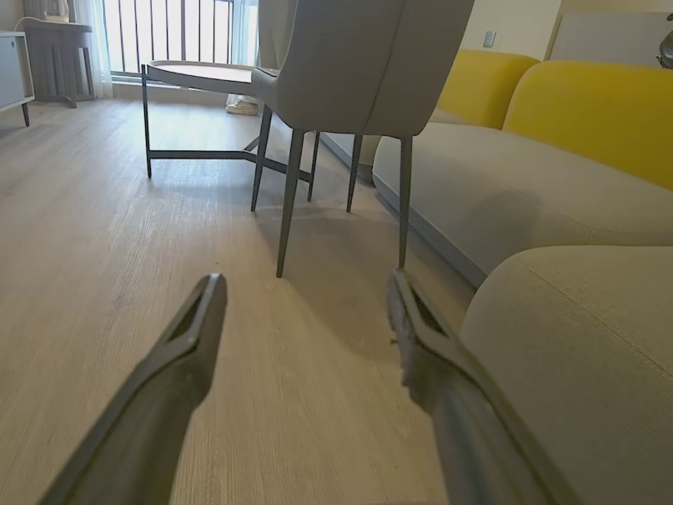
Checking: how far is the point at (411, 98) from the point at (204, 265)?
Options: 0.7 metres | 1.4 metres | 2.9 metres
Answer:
0.7 metres
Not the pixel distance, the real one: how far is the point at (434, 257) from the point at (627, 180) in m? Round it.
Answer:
0.6 metres
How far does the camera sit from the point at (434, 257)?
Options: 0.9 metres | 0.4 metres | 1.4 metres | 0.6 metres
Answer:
1.4 metres
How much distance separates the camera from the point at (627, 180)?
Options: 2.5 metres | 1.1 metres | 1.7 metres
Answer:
1.1 metres
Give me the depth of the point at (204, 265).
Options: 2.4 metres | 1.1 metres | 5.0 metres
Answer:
1.1 metres
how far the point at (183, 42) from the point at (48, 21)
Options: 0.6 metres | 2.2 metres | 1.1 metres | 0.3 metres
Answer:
1.1 metres
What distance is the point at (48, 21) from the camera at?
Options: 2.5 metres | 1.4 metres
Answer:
2.5 metres
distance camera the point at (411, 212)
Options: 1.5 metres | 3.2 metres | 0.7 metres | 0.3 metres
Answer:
1.5 metres
